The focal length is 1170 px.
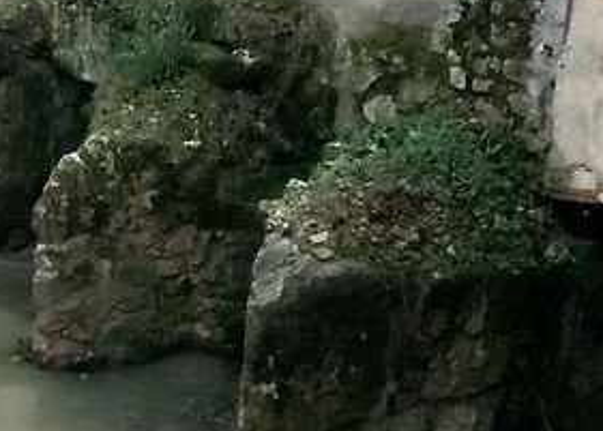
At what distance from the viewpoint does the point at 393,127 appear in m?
7.25

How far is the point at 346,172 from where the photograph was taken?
673cm

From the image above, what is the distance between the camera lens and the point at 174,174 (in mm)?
7857

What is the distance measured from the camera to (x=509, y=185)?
6.76 meters

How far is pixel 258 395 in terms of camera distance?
20.0 feet

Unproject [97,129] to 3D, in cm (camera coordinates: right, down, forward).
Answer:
(-142, -60, 808)

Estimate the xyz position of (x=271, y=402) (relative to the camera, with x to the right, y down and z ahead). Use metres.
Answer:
(-0.16, 0.95, 6.08)

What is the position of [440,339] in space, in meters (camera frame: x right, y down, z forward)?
(0.73, 0.66, 6.48)

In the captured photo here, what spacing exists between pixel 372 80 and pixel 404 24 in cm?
42

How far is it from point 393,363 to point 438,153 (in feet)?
4.11

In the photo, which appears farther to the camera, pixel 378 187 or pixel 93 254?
pixel 93 254

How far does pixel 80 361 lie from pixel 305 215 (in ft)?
7.80

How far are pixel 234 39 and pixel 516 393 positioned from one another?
3.12 metres

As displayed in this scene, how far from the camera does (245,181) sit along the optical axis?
8109 millimetres

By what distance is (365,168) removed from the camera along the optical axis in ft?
22.1

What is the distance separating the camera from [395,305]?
247 inches

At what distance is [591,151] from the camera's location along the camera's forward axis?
6.55 meters

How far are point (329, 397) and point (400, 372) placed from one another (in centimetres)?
44

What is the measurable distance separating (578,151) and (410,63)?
56.5 inches

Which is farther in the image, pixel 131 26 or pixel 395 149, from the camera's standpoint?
pixel 131 26
